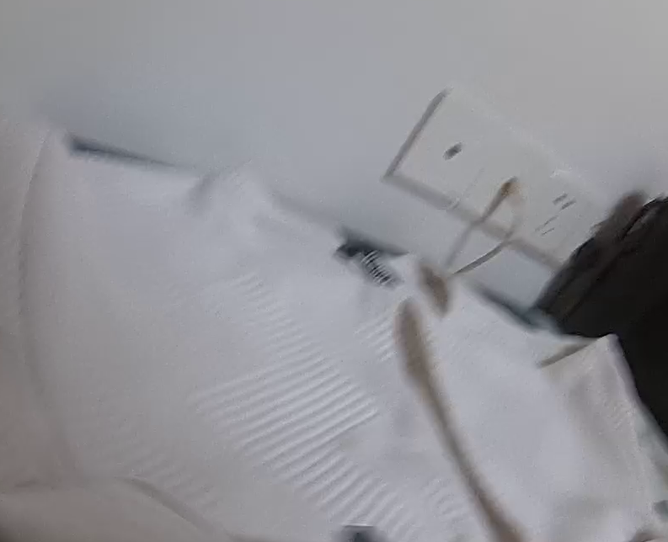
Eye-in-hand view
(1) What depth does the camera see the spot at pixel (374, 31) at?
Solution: It's about 45.8 centimeters away.
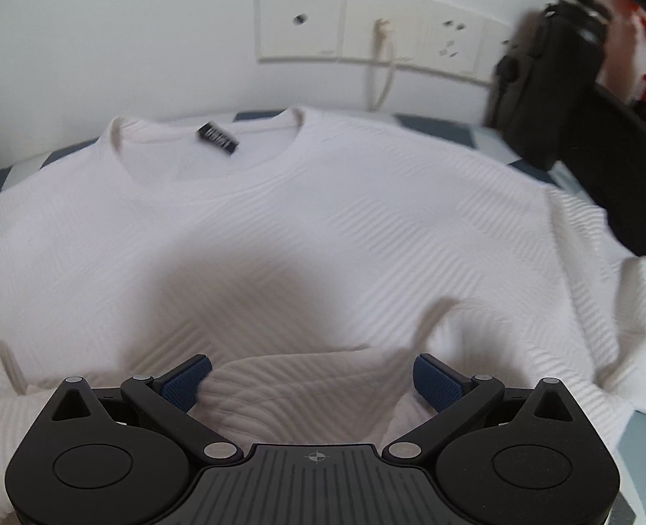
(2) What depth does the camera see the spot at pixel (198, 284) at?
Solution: It's about 17.7 centimeters away.
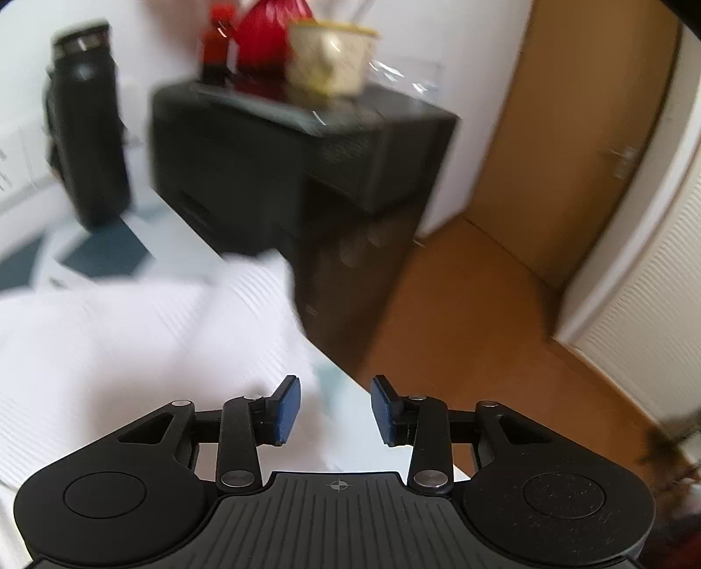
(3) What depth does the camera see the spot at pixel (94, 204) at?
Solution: It's about 28.2 centimeters away.
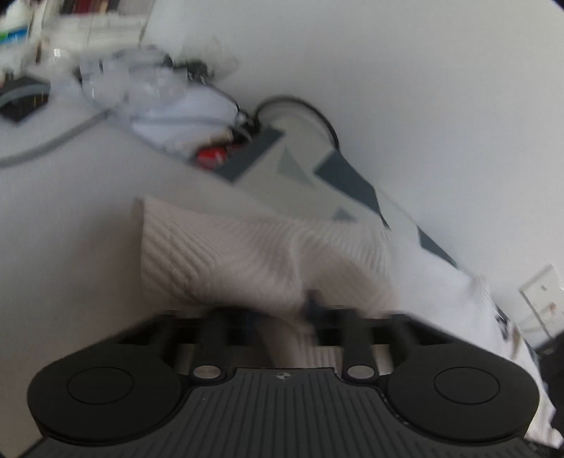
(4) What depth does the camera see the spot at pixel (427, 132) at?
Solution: It's about 29.7 centimeters away.
